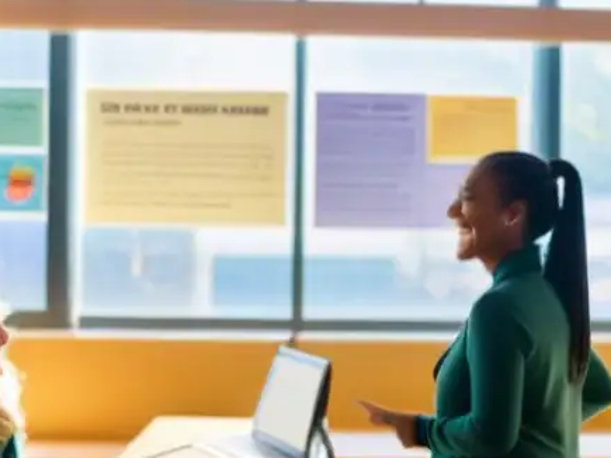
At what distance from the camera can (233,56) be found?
5113mm

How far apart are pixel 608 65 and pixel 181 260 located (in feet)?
5.86

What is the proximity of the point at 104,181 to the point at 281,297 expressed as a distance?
78 cm

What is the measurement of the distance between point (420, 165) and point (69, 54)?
4.48ft

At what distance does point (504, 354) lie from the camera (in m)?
2.50

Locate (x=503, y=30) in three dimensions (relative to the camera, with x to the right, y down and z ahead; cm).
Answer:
(73, -73, 494)

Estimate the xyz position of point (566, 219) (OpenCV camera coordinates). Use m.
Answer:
(0.53, -0.02, 2.70)

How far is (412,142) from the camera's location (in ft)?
16.6

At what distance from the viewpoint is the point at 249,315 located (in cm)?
518

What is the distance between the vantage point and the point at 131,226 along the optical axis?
16.8 ft

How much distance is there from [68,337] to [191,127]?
2.93 feet

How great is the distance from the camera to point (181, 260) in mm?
5180

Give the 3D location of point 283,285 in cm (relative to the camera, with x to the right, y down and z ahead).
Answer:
(-8, 22, 517)

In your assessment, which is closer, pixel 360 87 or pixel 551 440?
pixel 551 440

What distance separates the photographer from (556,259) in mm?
2696

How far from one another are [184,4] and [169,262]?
3.14 ft

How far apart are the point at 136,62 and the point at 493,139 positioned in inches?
53.6

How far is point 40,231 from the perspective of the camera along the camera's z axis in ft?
17.0

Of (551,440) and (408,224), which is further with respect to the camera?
(408,224)

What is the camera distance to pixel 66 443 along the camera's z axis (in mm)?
4939
